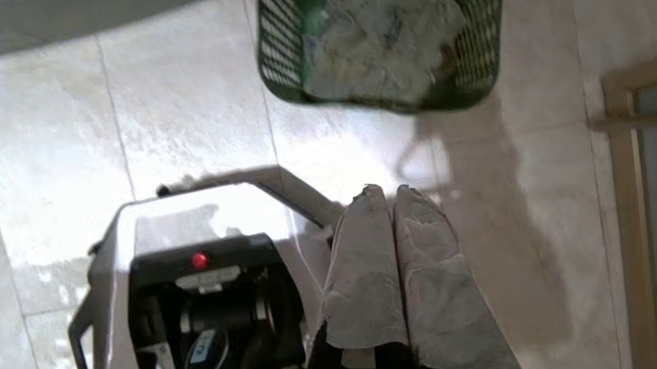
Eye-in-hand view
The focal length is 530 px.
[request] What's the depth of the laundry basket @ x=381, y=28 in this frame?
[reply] 1.032 m.
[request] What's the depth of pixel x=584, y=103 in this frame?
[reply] 1.102 m.
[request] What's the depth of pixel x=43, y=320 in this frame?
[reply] 1.306 m.
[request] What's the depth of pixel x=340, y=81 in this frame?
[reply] 1.112 m.
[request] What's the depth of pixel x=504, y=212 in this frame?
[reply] 1.144 m.
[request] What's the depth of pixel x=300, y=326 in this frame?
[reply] 1.065 m.
